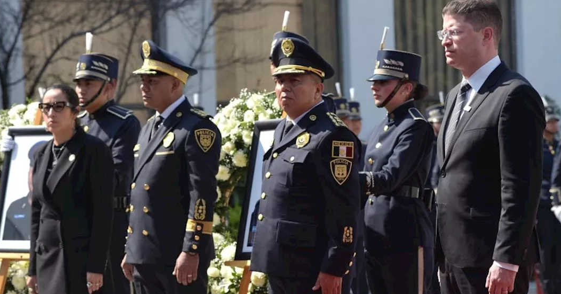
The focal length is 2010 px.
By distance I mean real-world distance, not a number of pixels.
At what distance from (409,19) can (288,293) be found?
2195 centimetres

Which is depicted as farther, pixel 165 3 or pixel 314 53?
pixel 165 3

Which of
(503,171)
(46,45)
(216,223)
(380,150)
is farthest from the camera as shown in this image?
(46,45)

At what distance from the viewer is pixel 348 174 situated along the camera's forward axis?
9.74m

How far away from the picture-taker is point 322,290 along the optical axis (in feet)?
31.7

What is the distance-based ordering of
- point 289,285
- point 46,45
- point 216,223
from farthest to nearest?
1. point 46,45
2. point 216,223
3. point 289,285

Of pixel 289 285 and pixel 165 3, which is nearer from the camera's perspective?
pixel 289 285

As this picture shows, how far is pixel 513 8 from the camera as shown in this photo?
32.7 metres

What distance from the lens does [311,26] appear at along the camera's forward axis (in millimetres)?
30357

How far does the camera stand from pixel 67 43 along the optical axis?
1059 inches

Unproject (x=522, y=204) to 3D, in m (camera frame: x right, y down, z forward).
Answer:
(0.98, 0.23, 8.18)

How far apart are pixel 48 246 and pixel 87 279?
0.33 metres

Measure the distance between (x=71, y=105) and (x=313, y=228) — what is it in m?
2.51

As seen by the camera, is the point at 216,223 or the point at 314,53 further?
the point at 216,223

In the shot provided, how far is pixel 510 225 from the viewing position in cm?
817

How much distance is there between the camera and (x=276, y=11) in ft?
97.3

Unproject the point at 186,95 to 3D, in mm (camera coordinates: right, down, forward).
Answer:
(-1320, -733, 28364)

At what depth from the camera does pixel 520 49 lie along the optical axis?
32394 millimetres

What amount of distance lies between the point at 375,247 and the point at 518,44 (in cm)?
2026

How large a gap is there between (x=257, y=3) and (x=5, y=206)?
45.7 ft

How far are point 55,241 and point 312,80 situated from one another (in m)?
1.96

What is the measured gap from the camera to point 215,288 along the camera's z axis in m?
14.6

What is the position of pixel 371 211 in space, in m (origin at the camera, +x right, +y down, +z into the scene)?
(0.58, 0.41, 12.74)
